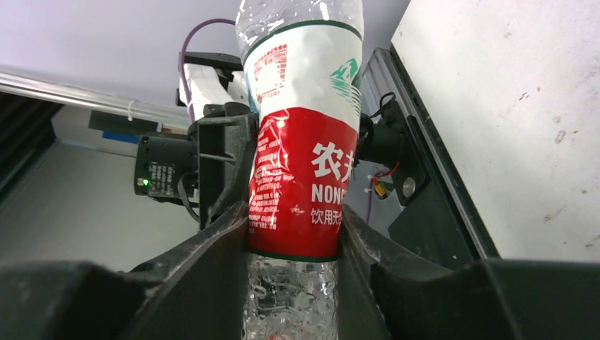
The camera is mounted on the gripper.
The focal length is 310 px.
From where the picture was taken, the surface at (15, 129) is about 263.1 centimetres away.
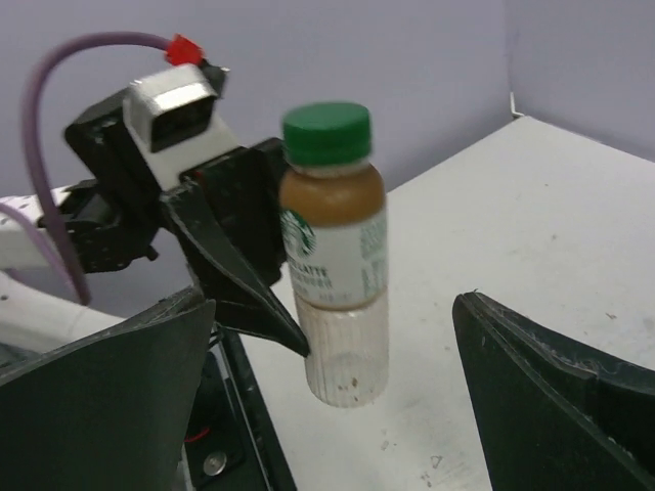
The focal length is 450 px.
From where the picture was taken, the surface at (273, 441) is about 54.8 centimetres away.
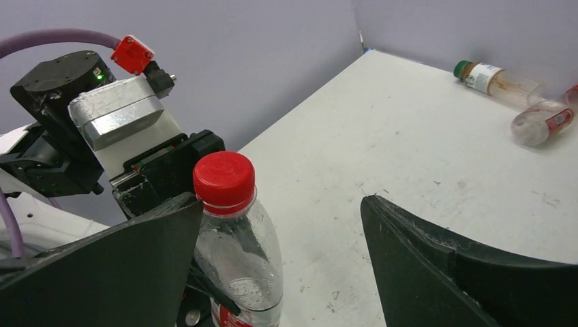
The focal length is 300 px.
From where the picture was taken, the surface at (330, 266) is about 51.4 centimetres away.
